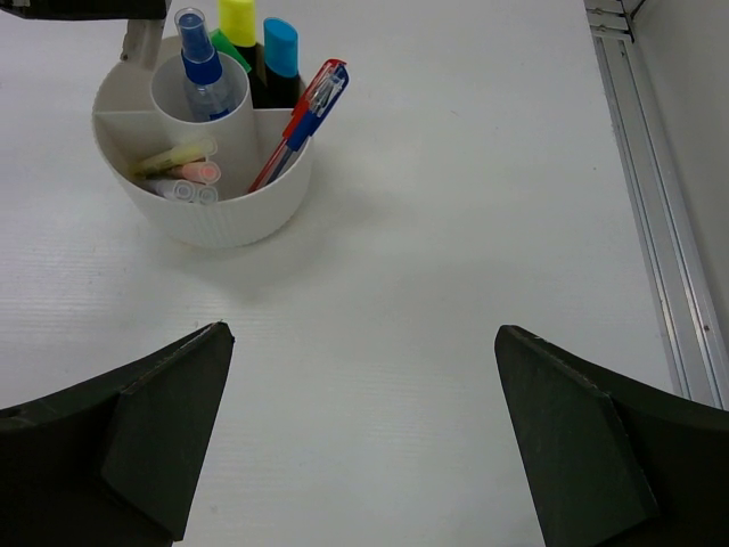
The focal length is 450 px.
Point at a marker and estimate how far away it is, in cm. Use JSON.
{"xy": [279, 34], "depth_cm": 28.9}
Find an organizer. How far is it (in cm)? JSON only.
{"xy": [132, 130], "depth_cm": 30.6}
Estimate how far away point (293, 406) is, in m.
0.333
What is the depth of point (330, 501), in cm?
31.3
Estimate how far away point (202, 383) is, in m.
0.126
